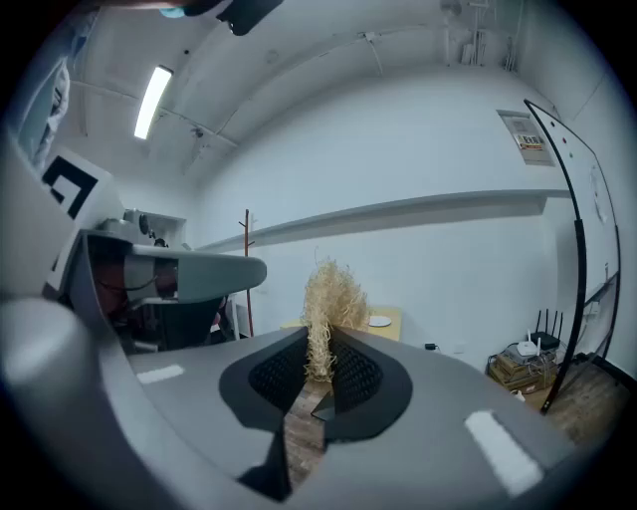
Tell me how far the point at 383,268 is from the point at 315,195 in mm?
794

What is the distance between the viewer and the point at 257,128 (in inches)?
69.85

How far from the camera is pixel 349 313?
116mm

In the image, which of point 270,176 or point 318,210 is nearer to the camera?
point 318,210

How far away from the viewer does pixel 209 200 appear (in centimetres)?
232.9

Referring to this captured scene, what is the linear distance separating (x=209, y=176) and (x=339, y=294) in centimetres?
364.5

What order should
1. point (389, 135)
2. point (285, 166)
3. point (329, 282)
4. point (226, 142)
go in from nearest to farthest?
point (329, 282), point (389, 135), point (285, 166), point (226, 142)

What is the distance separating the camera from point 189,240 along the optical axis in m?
2.63

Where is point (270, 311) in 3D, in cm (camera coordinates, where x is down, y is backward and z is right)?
(67.4, -161.2, -56.8)

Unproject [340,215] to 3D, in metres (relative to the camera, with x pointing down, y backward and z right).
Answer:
(-0.302, -1.212, 0.173)

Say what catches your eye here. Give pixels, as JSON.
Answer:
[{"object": "strip light", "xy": [152, 95]}]

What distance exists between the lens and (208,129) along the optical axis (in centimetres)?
152.9

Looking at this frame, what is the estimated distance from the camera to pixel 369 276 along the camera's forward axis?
1.11 meters

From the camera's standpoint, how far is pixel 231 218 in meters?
1.85

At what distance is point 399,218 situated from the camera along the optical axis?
1.01 metres

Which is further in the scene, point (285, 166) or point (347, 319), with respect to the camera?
point (285, 166)

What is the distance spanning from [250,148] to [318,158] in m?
1.31

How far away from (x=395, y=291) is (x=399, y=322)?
0.33 meters
